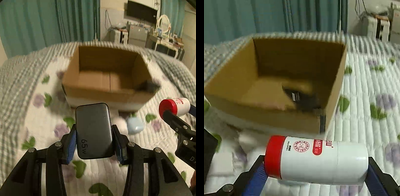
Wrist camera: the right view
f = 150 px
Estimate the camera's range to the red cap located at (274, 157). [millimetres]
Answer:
99 millimetres
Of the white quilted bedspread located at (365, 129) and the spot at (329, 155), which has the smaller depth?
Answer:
The spot at (329, 155)
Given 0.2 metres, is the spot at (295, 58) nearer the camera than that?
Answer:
No
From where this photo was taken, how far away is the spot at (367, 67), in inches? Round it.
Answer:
15 inches
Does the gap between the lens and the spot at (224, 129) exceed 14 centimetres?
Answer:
Yes
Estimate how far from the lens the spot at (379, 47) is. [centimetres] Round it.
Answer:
46 centimetres
